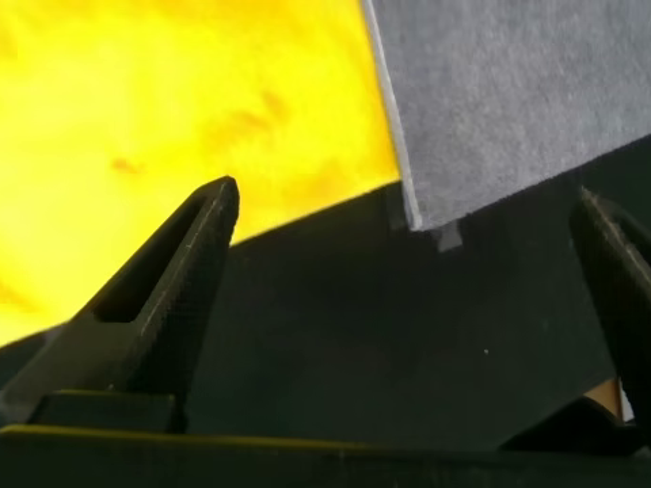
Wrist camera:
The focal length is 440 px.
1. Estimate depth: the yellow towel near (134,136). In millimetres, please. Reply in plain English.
The camera is 225 mm from the yellow towel near (134,136).
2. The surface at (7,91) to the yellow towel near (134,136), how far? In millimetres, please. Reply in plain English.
Approximately 55 mm.
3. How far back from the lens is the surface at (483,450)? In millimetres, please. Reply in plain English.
315 mm.
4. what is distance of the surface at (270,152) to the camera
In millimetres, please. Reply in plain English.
About 242 mm from the camera.
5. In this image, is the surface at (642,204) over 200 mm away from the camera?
Yep
